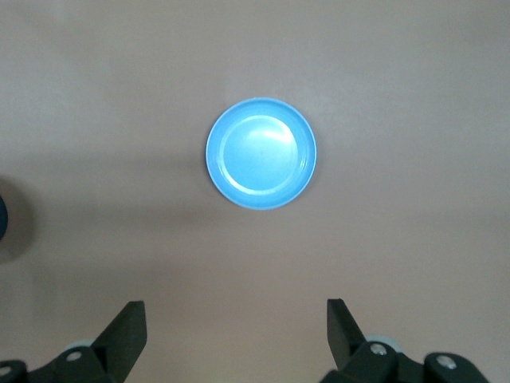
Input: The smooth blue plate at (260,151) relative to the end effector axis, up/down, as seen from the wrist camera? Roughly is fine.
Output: Up: 9 cm
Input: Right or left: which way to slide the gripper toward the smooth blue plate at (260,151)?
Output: Right
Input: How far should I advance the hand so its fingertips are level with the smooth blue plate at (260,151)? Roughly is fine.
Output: 41 cm
